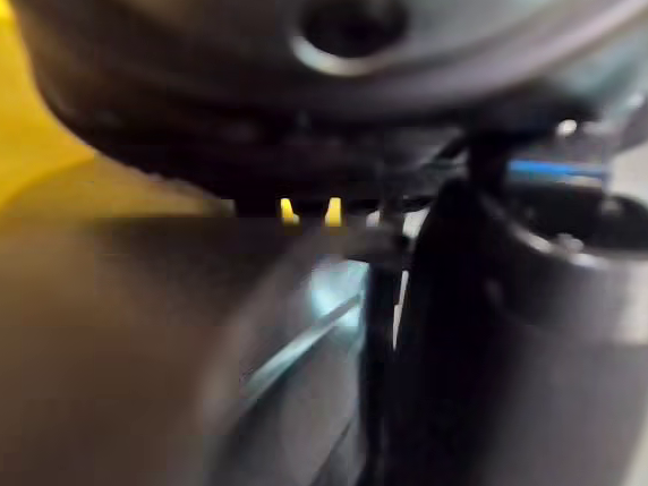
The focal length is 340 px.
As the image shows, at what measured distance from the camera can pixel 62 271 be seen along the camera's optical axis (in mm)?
60

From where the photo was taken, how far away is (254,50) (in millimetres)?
45

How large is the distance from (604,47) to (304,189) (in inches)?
1.89

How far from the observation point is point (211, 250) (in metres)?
0.067

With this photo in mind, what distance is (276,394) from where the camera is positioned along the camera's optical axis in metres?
0.061

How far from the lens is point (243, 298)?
62 millimetres

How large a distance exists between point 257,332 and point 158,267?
2.2 cm

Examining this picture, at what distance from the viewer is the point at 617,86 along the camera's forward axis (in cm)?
4.9

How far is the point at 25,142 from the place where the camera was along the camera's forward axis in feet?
0.408

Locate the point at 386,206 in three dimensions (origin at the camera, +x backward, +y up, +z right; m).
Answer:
(-0.082, 0.009, 0.015)

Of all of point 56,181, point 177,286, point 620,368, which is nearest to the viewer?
point 620,368

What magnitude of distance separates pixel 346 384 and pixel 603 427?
0.045m

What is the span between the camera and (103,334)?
2.11 inches

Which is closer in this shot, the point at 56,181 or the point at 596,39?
the point at 596,39

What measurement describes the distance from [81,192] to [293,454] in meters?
0.075

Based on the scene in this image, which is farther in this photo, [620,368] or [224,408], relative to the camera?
[224,408]

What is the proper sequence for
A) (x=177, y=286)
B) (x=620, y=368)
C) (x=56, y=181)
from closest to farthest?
1. (x=620, y=368)
2. (x=177, y=286)
3. (x=56, y=181)

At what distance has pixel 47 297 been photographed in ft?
0.184

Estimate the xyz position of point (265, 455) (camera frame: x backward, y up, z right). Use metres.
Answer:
(-0.061, -0.039, -0.011)

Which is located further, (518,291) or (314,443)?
(314,443)

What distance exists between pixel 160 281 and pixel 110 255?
1.2 cm

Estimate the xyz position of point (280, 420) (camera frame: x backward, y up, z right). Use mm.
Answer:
(-60, -32, -8)
